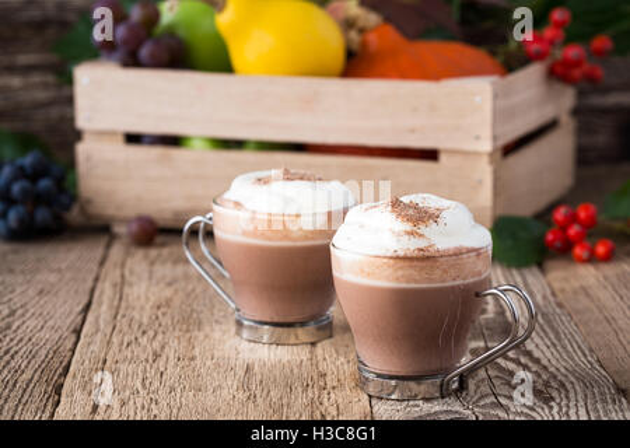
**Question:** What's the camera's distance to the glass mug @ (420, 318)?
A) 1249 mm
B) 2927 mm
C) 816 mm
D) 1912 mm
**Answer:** C

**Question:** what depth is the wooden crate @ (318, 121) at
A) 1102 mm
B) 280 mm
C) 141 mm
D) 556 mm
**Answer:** A

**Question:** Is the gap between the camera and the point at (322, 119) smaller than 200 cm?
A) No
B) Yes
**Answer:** B

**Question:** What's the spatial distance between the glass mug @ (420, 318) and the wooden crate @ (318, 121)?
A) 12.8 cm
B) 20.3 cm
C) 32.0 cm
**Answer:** C

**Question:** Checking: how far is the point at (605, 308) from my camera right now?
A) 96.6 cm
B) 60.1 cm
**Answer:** A

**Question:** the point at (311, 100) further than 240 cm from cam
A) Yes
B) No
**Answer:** B

